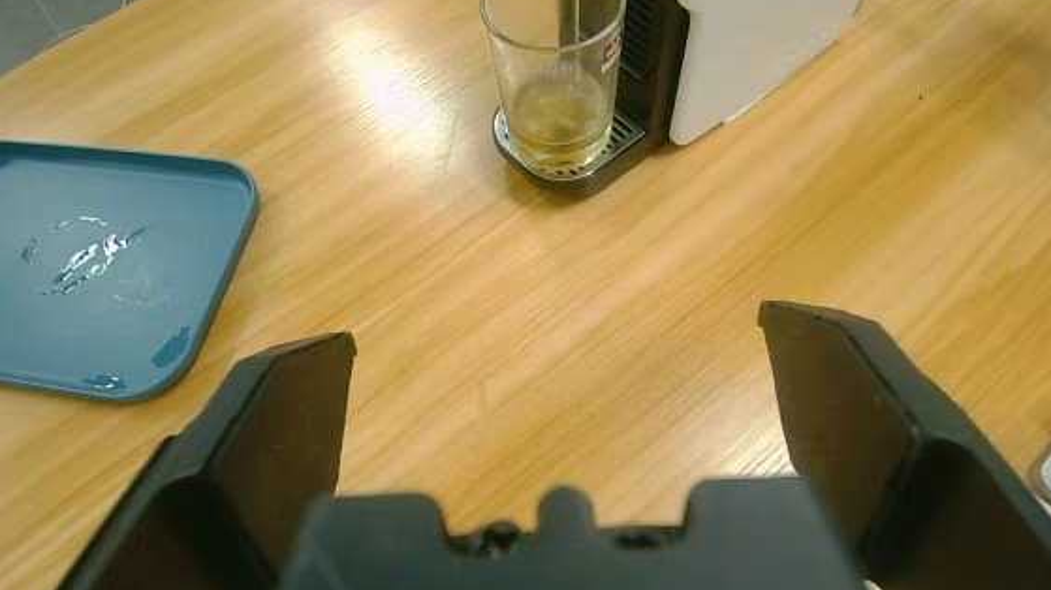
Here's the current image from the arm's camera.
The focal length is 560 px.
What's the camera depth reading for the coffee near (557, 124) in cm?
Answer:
31.3 centimetres
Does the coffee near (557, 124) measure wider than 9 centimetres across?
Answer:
no
